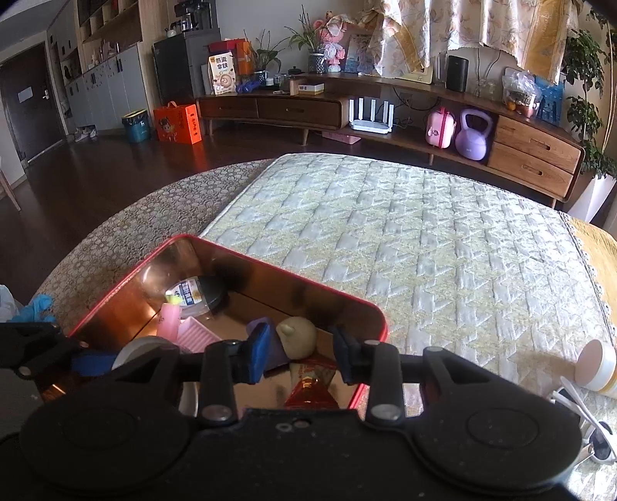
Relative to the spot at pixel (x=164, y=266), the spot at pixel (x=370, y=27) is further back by 98 cm.
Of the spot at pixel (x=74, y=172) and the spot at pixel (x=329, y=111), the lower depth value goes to the spot at pixel (x=329, y=111).
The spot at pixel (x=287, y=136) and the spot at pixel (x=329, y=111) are 46 cm apart.
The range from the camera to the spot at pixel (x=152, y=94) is 207 cm.
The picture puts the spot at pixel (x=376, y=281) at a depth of 26 cm.
